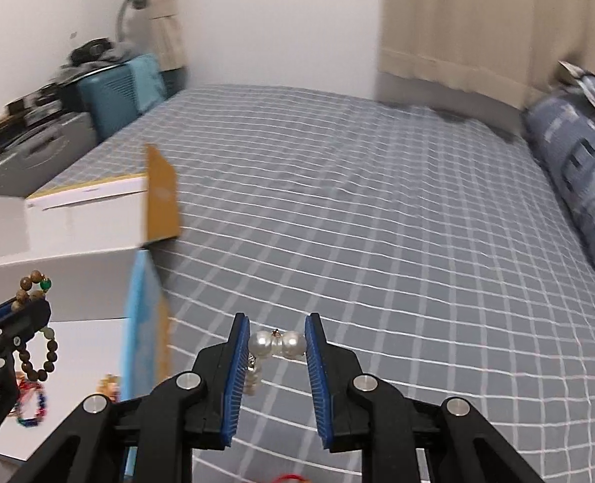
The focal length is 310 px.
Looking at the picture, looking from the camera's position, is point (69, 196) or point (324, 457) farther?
point (69, 196)

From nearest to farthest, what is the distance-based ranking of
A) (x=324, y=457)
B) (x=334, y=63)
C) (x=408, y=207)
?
1. (x=324, y=457)
2. (x=408, y=207)
3. (x=334, y=63)

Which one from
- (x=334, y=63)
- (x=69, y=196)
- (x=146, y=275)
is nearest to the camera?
(x=146, y=275)

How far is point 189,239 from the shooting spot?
50.1 cm

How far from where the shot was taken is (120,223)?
0.49m

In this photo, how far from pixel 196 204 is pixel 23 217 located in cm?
38.1

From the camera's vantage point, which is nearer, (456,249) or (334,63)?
(456,249)

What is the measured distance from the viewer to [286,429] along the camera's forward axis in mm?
269

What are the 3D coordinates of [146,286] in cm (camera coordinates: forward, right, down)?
(28.8, -15.6, 4.6)

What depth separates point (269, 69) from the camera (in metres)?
1.09

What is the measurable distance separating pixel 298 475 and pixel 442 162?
2.658 feet

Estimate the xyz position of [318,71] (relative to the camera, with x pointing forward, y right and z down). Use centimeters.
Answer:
(104.4, 8.6, -64.9)

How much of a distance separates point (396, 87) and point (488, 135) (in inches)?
14.90

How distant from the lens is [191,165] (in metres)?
0.73

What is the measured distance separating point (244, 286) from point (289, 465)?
25.0 cm

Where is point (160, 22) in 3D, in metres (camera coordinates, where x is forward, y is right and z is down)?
(0.924, -0.542, -0.902)

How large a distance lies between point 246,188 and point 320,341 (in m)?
0.58

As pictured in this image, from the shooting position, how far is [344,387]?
0.07 m

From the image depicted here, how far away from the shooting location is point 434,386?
304 mm

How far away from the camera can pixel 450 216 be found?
0.60 metres

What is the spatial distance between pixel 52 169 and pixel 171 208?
2.229 feet

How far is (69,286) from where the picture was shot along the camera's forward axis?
302mm

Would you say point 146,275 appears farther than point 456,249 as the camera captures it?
No
